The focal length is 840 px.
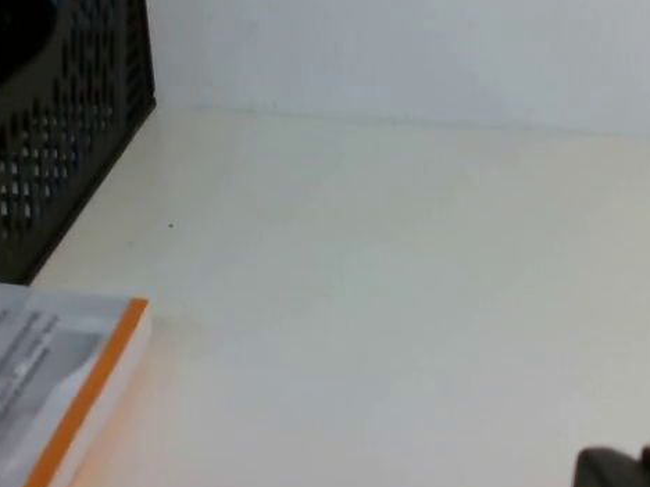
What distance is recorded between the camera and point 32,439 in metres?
0.298

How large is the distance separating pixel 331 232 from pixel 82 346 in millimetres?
179

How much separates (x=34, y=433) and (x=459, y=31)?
0.390m

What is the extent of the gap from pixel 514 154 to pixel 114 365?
331 mm

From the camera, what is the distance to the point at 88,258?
17.81 inches

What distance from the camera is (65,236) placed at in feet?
1.543

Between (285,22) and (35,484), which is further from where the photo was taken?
(285,22)

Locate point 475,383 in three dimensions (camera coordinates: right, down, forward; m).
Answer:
(0.067, 0.062, 0.374)

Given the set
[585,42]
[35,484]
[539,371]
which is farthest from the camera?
[585,42]

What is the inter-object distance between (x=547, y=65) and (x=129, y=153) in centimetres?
28.2

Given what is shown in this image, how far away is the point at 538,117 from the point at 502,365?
259mm

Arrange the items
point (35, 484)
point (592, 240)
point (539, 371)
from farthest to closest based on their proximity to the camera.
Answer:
point (592, 240) → point (539, 371) → point (35, 484)

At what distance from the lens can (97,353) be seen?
0.339 m

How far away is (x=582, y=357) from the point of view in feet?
1.286

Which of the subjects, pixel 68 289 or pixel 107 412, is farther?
pixel 68 289

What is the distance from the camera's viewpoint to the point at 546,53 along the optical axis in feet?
1.863

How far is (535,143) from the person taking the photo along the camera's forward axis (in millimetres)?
581

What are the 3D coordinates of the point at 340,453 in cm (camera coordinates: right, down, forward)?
(0.6, 8.5, 33.7)

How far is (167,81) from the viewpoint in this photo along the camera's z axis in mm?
617

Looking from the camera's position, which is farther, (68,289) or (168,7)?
(168,7)

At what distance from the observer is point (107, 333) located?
350 mm

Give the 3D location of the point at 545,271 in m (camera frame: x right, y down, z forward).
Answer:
(0.116, 0.015, 0.450)

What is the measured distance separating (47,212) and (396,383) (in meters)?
0.213
